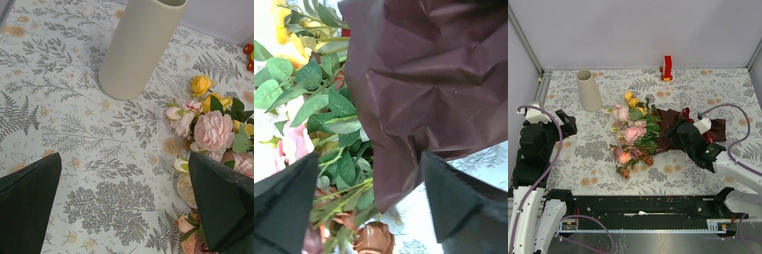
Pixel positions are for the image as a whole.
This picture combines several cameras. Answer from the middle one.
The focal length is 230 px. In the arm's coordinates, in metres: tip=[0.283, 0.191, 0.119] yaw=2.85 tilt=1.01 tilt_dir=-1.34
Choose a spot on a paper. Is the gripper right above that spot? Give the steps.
Paper: at (462, 79)
Where the gripper would land: (409, 148)
Offset right in the picture: about 0.043 m
Offset up in the picture: about 0.052 m
Picture right, in the arm's axes = (cos(yaw), sin(yaw)) = (cos(2.85), sin(2.85)) = (-0.958, 0.287)
Picture up, in the arm's axes = (-sin(yaw), cos(yaw)) = (-0.287, -0.958)
Move = offset right * picture right + offset up * picture up = 0.043 * (-0.958, 0.287) + 0.052 * (-0.287, -0.958) = (-0.056, -0.037) m
Goal = tip + move = (0.283, 0.191) + (-0.056, -0.037) = (0.227, 0.154) m
Length of the move = sqrt((-0.056)^2 + (-0.037)^2) = 0.067 m
Lined up (within 0.02 m)? 0.067 >= 0.02, so no
